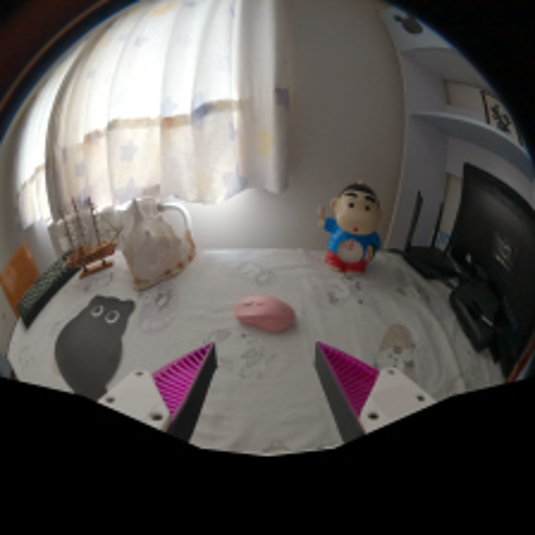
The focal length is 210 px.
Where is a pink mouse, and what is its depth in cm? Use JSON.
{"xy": [266, 314], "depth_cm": 35.9}
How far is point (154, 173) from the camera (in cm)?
67.0
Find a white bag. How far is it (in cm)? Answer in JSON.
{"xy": [156, 240], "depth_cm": 42.0}
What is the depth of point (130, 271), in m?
0.45
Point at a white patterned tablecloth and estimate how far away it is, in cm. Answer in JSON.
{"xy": [263, 383], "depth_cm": 27.7}
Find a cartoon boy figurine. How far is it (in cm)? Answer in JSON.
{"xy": [354, 232], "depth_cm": 44.0}
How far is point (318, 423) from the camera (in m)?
0.22
